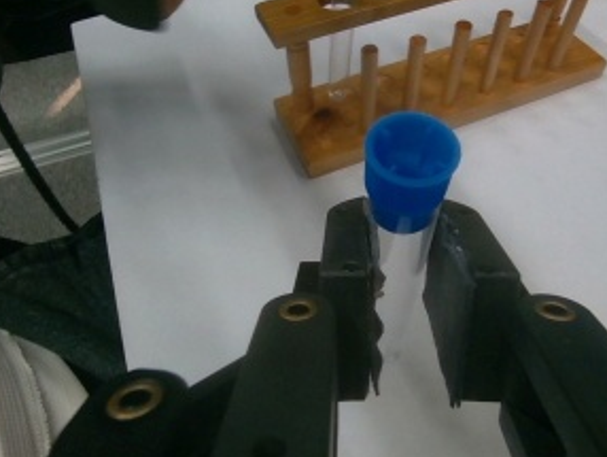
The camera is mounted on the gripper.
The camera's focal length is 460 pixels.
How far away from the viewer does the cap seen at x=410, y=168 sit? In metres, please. 0.070 m or so.
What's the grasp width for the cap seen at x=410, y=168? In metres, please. It's about 0.012 m across.
